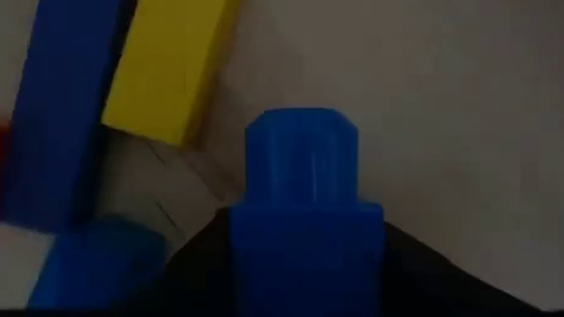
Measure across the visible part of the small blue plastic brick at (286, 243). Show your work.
Actual span ~ 3.2 cm
Endpoints: (231, 243), (383, 243)
Span in pixels = 383 - 231 = 152 px
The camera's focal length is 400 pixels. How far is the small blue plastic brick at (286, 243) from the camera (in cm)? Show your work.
Distance from the camera = focal length * actual span / span in pixels = 400 * 3.2 / 152 = 8.4 cm
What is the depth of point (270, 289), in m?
0.083
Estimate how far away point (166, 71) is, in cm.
11.1
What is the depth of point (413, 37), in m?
0.124
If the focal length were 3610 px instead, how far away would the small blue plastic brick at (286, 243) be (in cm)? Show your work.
Distance from the camera = focal length * actual span / span in pixels = 3610 * 3.2 / 152 = 76.0 cm
